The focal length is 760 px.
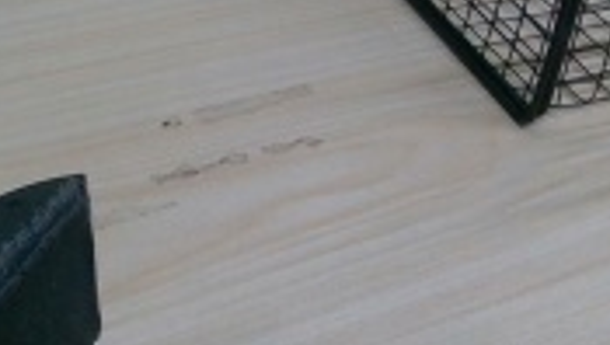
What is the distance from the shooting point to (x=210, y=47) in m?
0.280

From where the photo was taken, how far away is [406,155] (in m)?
0.237

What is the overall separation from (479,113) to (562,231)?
0.055m

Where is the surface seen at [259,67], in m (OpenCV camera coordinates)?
(-0.016, -0.037, 0.270)

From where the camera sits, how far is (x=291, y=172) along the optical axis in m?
0.231

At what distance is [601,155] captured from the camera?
0.774 ft

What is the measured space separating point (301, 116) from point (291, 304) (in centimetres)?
7.6

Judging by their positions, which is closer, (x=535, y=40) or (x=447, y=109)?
(x=447, y=109)

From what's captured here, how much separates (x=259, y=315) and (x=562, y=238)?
8.7 cm

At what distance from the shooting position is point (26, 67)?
0.273 metres

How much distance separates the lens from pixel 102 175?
231 millimetres

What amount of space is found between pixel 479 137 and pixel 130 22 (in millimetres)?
141

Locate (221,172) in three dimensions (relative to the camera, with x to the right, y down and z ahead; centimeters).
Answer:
(-2.5, 0.0, 23.2)

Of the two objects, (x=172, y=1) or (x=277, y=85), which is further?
(x=172, y=1)

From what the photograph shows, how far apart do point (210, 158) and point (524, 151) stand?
98 millimetres

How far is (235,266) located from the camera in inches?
8.09

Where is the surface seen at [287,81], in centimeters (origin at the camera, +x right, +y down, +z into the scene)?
(-0.6, -3.2, 26.4)

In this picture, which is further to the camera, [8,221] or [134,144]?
[134,144]

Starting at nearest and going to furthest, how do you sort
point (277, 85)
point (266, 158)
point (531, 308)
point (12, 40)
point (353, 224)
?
point (531, 308), point (353, 224), point (266, 158), point (277, 85), point (12, 40)

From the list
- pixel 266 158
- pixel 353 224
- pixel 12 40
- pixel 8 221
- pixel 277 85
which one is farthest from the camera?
pixel 12 40

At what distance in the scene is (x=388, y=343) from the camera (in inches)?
7.37

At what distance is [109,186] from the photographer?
22.8cm
